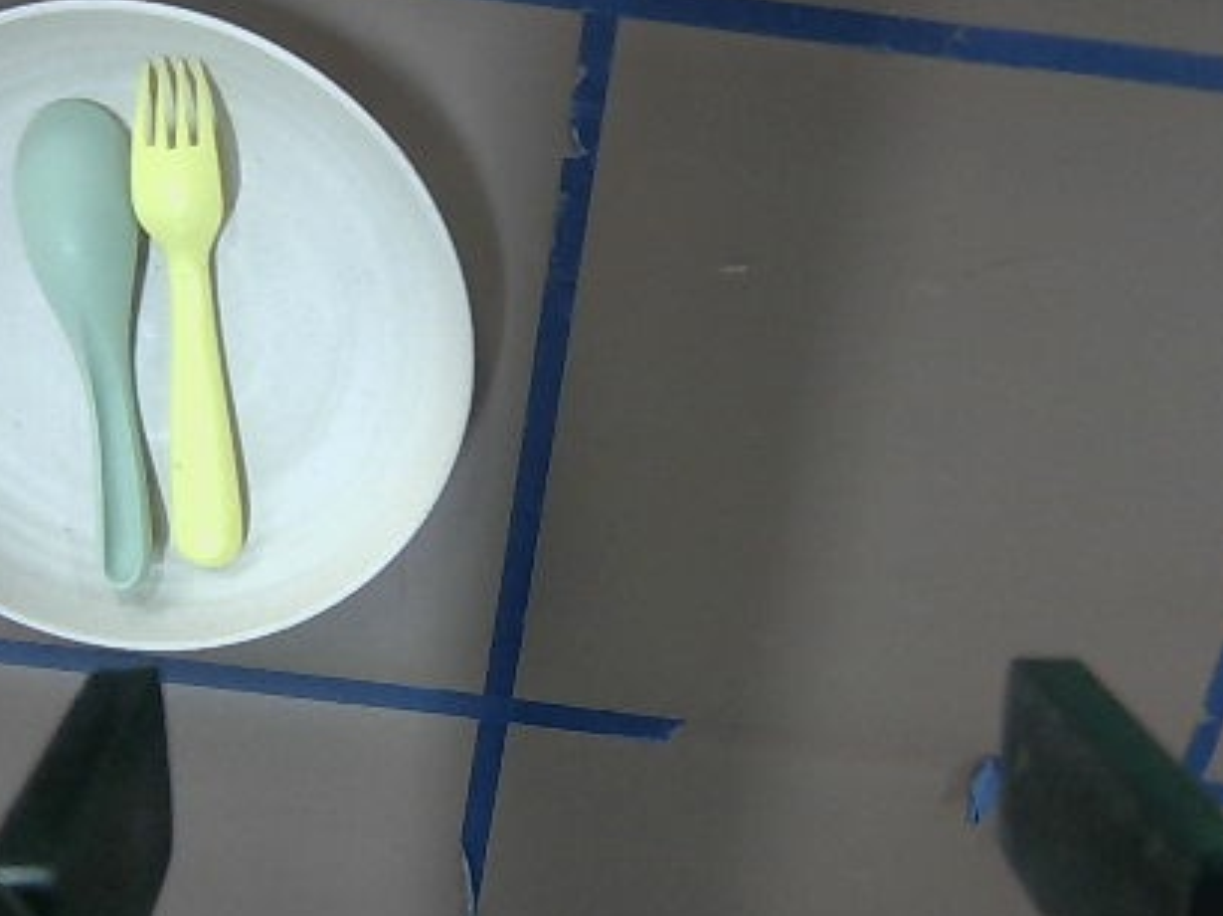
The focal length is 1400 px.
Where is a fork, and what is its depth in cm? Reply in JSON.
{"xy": [174, 135], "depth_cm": 39.5}
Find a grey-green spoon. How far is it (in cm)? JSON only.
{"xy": [76, 150], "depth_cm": 39.6}
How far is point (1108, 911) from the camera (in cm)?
11.9
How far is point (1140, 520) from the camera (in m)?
0.444
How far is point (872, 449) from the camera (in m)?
0.437
